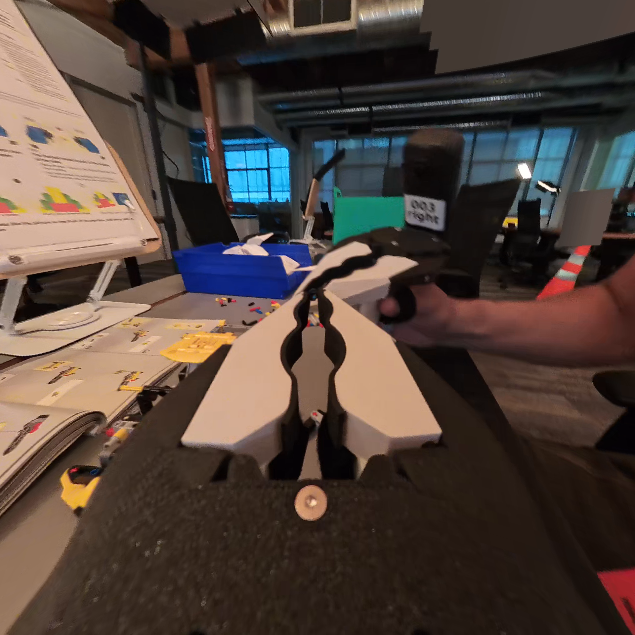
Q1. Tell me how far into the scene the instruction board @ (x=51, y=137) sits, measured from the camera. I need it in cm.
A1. Approx. 42.7 centimeters

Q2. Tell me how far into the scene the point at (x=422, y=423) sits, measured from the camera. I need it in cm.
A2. Approx. 6.8 centimeters

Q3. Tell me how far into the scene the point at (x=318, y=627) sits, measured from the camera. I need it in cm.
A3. Approx. 3.7 centimeters

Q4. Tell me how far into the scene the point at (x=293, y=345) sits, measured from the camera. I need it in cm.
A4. Approx. 9.9 centimeters

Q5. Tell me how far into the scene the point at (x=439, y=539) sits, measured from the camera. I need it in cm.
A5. Approx. 4.5 centimeters

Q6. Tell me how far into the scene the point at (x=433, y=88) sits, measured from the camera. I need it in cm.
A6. Approx. 455.5 centimeters

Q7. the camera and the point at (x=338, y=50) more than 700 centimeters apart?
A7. Nope

